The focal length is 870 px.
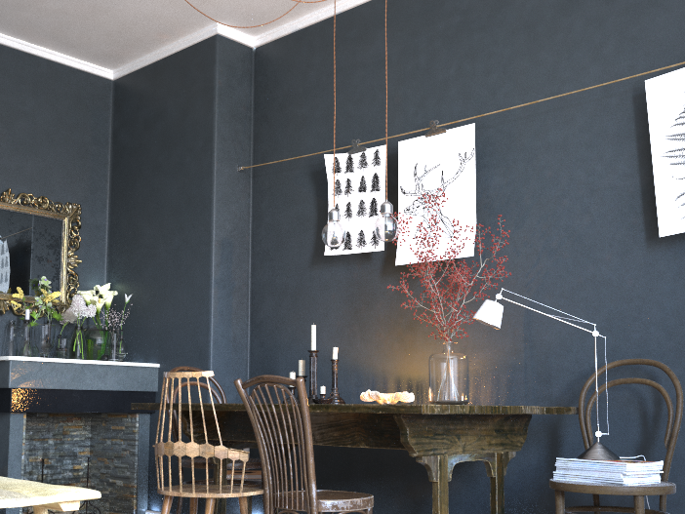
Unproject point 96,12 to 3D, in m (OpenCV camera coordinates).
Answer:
(-1.44, -1.43, 5.08)

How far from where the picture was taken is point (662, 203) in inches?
140

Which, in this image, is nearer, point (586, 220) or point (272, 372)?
point (586, 220)

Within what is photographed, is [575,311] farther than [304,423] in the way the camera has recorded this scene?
Yes

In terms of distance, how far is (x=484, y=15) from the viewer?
437 centimetres

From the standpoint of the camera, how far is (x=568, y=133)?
3.98 metres

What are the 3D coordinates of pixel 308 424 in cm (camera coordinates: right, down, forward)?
(-11, 55, 283)

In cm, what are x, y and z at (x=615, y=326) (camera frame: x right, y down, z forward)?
(114, 29, 371)

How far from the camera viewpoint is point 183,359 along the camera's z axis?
5092 mm

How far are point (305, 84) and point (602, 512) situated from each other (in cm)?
288

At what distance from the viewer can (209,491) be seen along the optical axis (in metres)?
3.38

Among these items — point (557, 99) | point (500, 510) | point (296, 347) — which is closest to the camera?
point (500, 510)

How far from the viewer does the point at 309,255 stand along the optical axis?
16.2 feet

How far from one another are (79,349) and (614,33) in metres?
3.40

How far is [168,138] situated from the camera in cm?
547

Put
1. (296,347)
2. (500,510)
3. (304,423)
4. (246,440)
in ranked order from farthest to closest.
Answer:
(296,347), (246,440), (500,510), (304,423)

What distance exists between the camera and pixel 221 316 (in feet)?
16.5

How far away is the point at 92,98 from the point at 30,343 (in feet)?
5.86

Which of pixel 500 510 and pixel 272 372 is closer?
pixel 500 510

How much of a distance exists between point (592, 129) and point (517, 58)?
1.82 feet

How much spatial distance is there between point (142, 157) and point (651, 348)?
3431 mm

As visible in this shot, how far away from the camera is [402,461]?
4322mm

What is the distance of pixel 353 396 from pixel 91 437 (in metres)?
1.93
